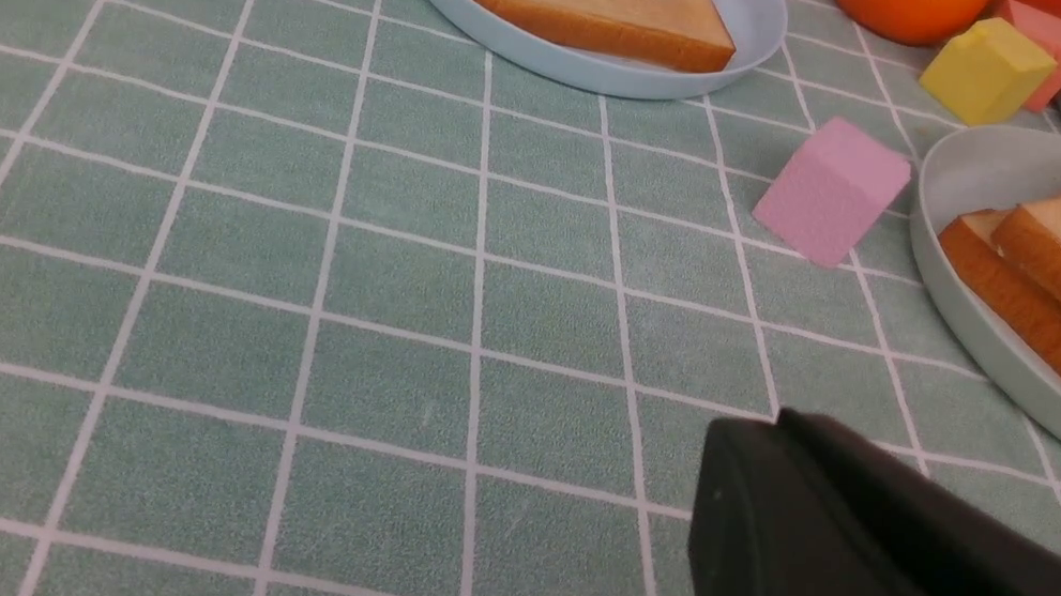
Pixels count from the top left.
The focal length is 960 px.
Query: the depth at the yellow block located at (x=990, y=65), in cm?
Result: 44.1
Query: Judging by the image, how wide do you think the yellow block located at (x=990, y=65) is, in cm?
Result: 4.4
